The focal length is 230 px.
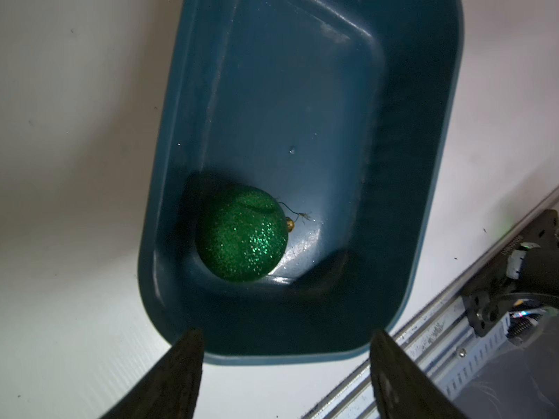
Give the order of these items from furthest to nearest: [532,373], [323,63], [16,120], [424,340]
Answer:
1. [532,373]
2. [424,340]
3. [323,63]
4. [16,120]

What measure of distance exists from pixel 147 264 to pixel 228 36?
0.146m

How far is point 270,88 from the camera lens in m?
0.175

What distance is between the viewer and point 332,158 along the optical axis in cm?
19.7

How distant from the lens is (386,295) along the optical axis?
0.163m

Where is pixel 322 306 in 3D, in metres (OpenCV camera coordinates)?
(0.034, 0.071, 0.183)

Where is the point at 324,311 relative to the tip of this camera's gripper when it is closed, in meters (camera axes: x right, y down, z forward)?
(0.031, 0.023, 0.082)

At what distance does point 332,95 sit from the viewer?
19.2 centimetres

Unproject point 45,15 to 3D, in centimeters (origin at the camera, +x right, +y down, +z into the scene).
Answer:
(-12.9, -10.0, 13.3)

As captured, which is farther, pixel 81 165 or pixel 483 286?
pixel 483 286

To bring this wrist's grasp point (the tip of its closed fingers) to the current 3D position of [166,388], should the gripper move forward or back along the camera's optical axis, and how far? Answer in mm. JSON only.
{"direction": "back", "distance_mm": 27}

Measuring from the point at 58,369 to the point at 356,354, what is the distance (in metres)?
0.187

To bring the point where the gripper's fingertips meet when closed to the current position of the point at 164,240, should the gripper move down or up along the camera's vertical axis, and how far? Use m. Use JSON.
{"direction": "up", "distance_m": 0.035}

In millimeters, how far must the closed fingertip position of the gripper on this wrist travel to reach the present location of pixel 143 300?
69

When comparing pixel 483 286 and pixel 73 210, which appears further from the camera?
pixel 483 286

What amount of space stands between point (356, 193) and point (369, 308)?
8.9 cm

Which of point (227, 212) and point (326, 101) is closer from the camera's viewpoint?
point (227, 212)

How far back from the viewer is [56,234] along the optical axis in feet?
0.474

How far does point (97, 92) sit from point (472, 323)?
41.9 centimetres

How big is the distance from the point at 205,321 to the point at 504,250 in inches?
14.33

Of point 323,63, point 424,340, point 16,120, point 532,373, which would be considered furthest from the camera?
point 532,373

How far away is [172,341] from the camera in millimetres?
113

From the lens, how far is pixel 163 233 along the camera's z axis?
121 millimetres

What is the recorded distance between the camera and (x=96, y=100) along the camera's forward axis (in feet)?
0.473

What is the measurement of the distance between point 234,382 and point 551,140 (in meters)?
0.479

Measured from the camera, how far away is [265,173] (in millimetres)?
180

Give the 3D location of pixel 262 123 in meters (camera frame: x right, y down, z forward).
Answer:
(-0.012, -0.061, 0.176)
